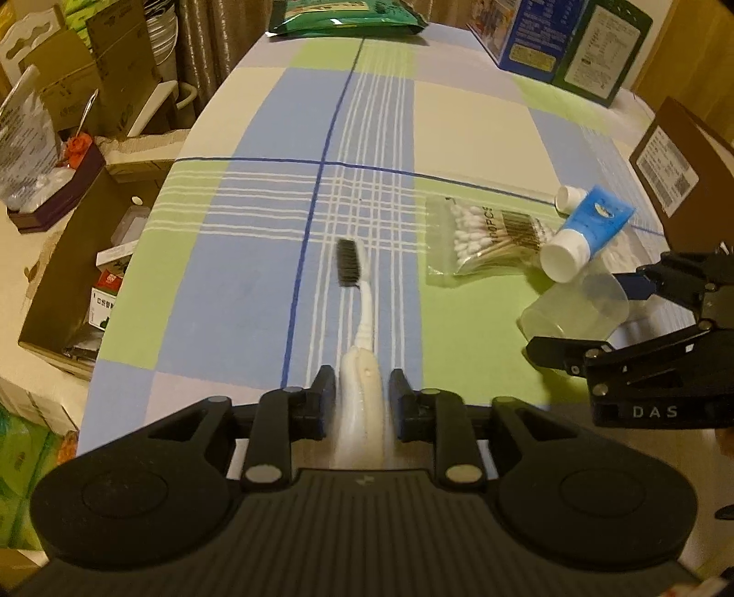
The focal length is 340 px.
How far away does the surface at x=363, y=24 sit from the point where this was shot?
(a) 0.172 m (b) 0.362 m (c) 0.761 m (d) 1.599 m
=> (b)
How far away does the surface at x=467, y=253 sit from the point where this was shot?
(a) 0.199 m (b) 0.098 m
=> (a)
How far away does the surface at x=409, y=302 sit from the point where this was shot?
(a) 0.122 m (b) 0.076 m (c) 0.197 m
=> (c)
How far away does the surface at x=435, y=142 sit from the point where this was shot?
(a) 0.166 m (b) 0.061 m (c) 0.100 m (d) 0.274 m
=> (d)
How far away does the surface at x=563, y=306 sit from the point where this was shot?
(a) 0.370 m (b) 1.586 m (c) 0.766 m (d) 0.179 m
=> (d)
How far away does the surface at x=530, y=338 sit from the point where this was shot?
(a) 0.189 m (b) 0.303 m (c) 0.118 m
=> (a)
